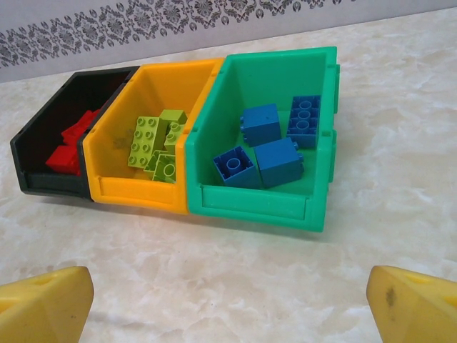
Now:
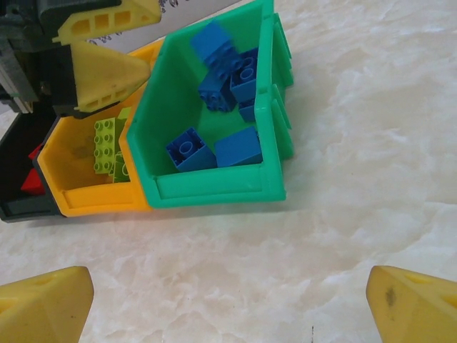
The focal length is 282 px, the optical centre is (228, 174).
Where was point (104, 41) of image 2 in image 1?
[147, 38]
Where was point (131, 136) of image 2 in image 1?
[189, 144]
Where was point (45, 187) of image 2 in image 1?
[81, 170]
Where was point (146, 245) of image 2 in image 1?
[172, 245]
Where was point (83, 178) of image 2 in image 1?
[117, 167]
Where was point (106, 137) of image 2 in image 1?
[147, 134]
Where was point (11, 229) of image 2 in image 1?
[23, 200]
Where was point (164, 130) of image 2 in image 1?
[214, 143]
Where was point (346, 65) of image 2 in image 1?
[383, 121]
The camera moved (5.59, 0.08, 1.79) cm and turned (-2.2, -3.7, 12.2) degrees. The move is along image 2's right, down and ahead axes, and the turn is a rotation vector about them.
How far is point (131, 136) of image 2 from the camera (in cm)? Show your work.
Same point in image 1: (189, 144)
Lens distortion: small
With the camera's turn undone = (189, 144) rotated by (2.2, 3.7, -12.2) degrees = (201, 140)
Shift in x = 201 - 131 = 70 px
Pixels from centre = 201 - 228 = -27 px
Depth = (focal length · move right - pixels from centre · move ahead) / shift = (282 · 5.59 - (-27) · 1.79) / 70 = (1576.38 - (-48.33)) / 70 = 1624.71 / 70 = 23.2 cm
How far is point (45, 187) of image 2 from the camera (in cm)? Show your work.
Same point in image 1: (81, 170)
Lens distortion: small
With the camera's turn undone = (81, 170) rotated by (2.2, 3.7, -12.2) degrees = (105, 188)
Shift in x = 105 - 45 = 60 px
Pixels from centre = 105 - 228 = -123 px
Depth = (focal length · move right - pixels from centre · move ahead) / shift = (282 · 5.59 - (-123) · 1.79) / 60 = (1576.38 - (-220.17)) / 60 = 1796.55 / 60 = 29.9 cm
